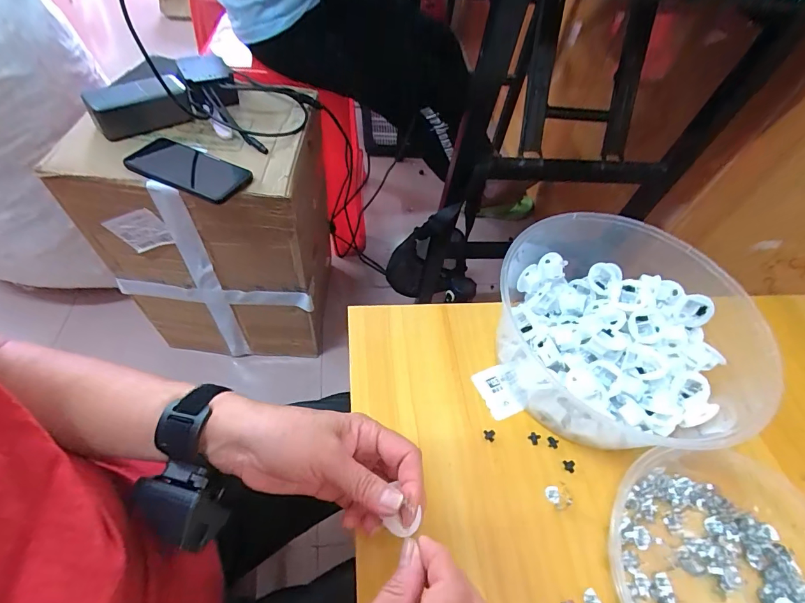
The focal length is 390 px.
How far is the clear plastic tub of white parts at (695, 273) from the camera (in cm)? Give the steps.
Endpoints: (497, 354), (780, 354)
Physical span ≈ 27.5 cm
Apparent span = 780 - 497 = 283 px
Distance = focal length * physical span / apparent span = 390 * 27.5 / 283 = 37.9 cm
